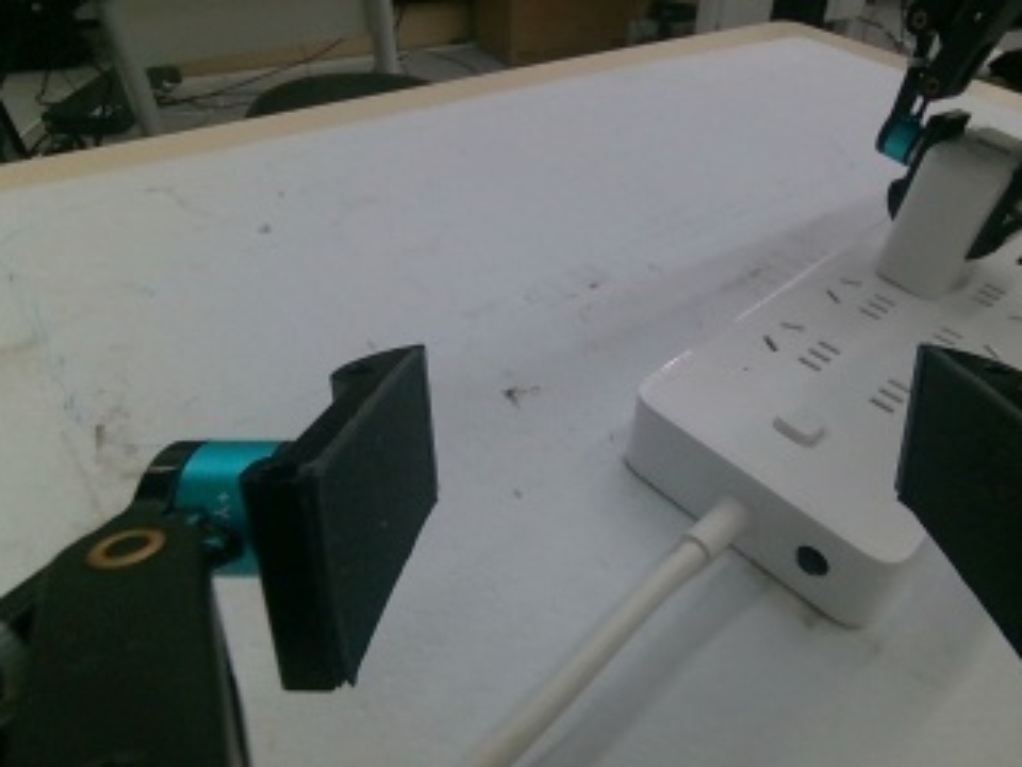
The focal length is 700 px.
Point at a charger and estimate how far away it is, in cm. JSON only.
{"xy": [943, 218], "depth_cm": 24.3}
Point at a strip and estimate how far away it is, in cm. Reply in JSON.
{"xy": [822, 397], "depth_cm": 20.9}
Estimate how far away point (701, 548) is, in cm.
18.0
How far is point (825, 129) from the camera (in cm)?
46.0
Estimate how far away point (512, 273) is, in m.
0.298
